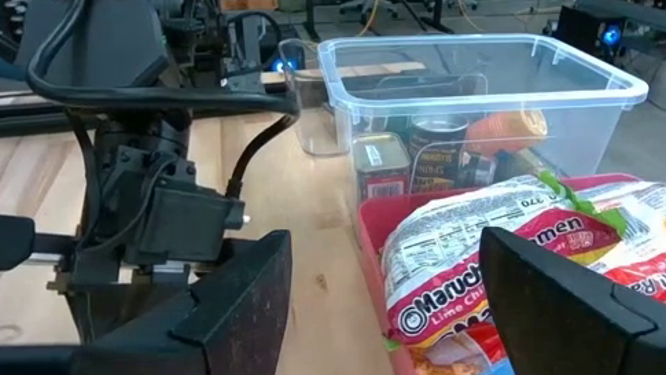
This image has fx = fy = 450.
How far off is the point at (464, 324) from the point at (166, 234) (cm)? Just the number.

16.1

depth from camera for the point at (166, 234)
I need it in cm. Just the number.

23.2

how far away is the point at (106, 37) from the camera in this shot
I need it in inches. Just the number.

8.4

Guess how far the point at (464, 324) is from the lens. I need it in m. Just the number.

0.233

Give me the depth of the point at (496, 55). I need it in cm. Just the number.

47.3

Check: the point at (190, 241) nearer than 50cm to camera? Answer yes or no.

Yes

